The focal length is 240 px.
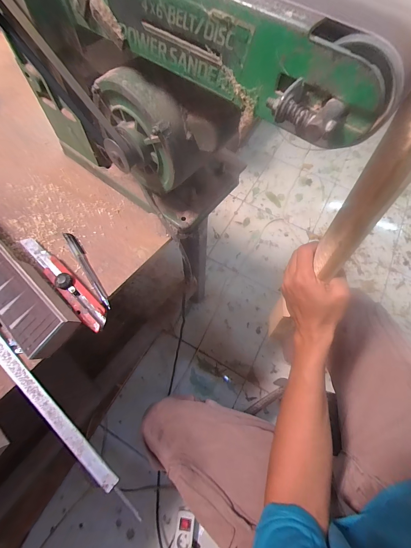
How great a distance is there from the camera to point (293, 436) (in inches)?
12.88

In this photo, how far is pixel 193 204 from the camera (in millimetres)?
392

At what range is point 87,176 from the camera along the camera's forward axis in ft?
1.433

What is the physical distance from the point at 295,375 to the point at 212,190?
1.020 feet

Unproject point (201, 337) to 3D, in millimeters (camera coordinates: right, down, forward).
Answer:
(-15, 264, 1019)

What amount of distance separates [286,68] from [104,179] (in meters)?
0.352

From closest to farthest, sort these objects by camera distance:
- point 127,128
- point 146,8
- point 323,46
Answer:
point 323,46, point 146,8, point 127,128

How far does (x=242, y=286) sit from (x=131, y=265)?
809 millimetres

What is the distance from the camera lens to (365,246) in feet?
4.092

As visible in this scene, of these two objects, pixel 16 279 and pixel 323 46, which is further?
pixel 16 279

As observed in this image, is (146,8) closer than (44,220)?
Yes

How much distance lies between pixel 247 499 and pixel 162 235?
0.439m

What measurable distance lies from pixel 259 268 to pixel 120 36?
1017mm

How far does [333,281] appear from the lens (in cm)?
32.8

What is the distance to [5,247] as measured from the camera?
0.337m

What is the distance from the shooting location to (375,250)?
1224 millimetres

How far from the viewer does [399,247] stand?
1.228 metres

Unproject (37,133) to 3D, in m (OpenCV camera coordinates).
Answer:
(-0.329, -0.276, 0.479)

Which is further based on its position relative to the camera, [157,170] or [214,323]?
[214,323]

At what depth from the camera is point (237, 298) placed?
1097 millimetres

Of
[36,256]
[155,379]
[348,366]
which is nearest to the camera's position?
[36,256]

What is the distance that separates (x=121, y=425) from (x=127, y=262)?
30.10 inches

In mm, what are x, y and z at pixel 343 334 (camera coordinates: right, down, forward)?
(308, 135, 544)
